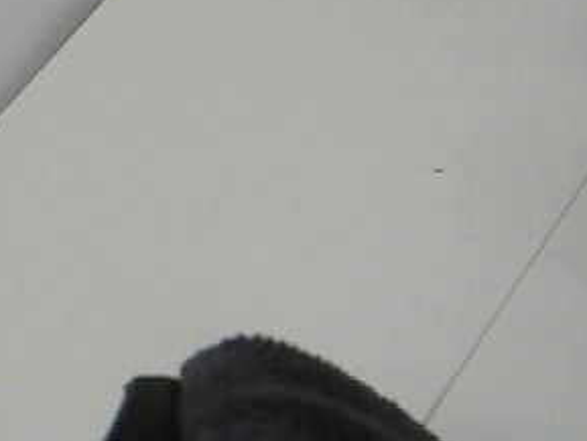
How far is the surface at (23, 421) from where the picture was taken? (Unit: centimetres) A rough figure will do. Just the number. -> 72
Let me know the depth of the surface at (297, 187). (Unit: centimetres) A rough figure will do. Just the number. -> 75
Quick one: the surface at (72, 210) or the surface at (559, 39), which is farther out from the camera? -> surface at (72, 210)
If I drew a straight line from the surface at (297, 187) to the surface at (80, 261), how long would it be? (Unit: centimetres) A rough figure will do. Just the number. -> 19
